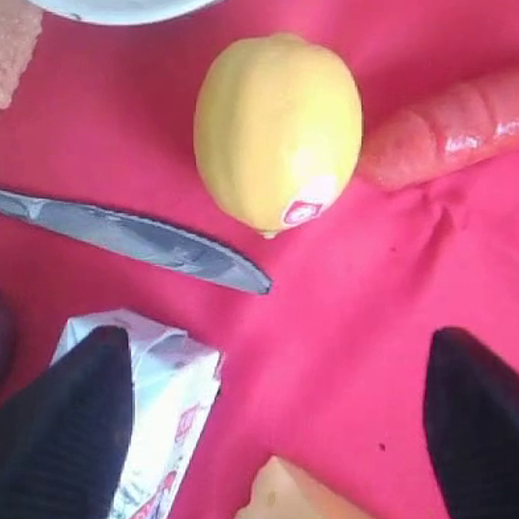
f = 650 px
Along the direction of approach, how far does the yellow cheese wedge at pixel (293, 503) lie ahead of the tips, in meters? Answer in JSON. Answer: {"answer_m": 0.074}
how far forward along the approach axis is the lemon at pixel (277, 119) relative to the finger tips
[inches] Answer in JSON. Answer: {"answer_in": 3.6}
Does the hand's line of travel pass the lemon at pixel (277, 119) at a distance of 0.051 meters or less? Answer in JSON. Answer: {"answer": true}
